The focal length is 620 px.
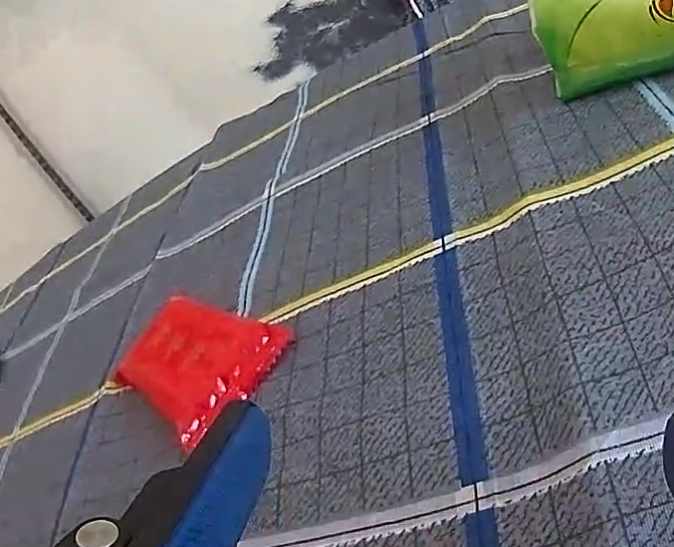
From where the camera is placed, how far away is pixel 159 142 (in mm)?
712

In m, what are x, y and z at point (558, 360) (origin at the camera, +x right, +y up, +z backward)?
(0.062, -0.025, -0.165)

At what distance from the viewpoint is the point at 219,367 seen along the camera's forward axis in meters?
0.25

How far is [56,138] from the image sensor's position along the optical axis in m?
0.71

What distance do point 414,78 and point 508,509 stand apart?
297 mm

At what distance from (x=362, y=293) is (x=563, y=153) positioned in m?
0.10

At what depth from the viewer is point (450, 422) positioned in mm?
175

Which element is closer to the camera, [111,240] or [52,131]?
[111,240]

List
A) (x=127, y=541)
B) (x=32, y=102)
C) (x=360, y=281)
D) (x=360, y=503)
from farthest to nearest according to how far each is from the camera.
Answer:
(x=32, y=102) → (x=360, y=281) → (x=360, y=503) → (x=127, y=541)

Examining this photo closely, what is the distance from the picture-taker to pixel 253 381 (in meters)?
0.24

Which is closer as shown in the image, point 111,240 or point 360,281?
point 360,281

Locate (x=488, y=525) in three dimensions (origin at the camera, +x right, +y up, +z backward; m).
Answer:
(0.036, -0.064, -0.144)

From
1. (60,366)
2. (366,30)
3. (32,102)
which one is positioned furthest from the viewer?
(32,102)

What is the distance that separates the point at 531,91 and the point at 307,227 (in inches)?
5.12

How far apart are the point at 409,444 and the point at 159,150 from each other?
62.3 centimetres

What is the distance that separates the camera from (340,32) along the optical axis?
61.1 cm

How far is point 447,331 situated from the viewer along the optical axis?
0.20 metres

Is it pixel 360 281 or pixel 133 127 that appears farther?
pixel 133 127

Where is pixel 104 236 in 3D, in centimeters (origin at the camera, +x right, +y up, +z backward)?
(-21.1, 3.1, -53.1)

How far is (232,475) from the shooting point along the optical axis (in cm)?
9.7

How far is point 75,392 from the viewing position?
1.125 ft

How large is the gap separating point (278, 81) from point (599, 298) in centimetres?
54.8

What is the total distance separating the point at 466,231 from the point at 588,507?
0.418 feet
